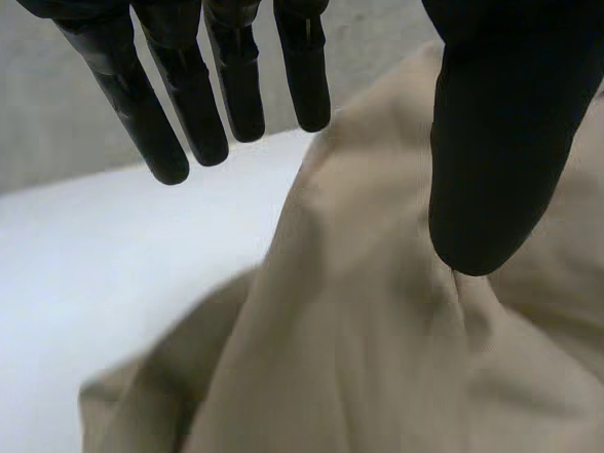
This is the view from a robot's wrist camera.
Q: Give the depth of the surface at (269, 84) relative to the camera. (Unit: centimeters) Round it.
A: 70
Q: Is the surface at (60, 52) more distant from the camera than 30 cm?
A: Yes.
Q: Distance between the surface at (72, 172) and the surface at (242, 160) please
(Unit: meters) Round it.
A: 0.29
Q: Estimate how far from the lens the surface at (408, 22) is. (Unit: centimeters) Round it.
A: 72
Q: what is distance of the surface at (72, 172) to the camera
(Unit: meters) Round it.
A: 0.67
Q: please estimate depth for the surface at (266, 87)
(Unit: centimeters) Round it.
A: 70
